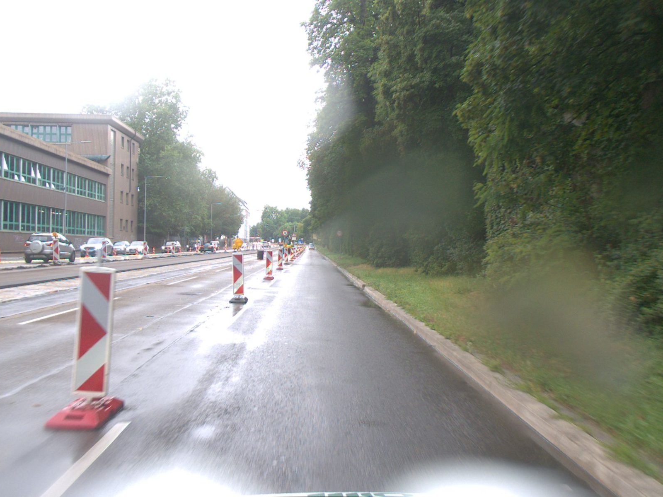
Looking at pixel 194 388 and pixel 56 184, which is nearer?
pixel 194 388

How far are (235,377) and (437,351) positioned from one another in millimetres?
3520

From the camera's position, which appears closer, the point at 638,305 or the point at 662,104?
the point at 638,305

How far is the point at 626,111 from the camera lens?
16.3 m

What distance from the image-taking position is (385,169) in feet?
147

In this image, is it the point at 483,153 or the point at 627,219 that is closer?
the point at 627,219

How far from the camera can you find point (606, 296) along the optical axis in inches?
382

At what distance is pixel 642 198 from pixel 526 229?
8.99 feet

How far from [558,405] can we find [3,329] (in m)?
9.33

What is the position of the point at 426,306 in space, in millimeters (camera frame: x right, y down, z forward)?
(2116, 1229, 14921)

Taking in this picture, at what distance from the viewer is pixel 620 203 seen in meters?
11.4

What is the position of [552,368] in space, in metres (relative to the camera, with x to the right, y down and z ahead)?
(2.56, 1.33, 7.80)

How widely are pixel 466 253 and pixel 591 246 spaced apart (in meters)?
10.6

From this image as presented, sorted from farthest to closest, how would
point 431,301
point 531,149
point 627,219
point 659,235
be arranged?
point 431,301, point 531,149, point 627,219, point 659,235

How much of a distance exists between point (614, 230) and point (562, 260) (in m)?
1.48

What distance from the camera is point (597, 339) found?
9.62 metres

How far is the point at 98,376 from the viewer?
5810mm

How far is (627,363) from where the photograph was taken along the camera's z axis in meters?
7.61

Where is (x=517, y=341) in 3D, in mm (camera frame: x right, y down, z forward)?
(2489, 1185, 8978)

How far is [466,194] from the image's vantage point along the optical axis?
22.5 m

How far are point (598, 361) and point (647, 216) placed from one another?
4.31 m

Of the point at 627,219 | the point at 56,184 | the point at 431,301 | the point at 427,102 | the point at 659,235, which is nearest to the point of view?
the point at 659,235

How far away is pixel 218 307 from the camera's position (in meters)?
16.4
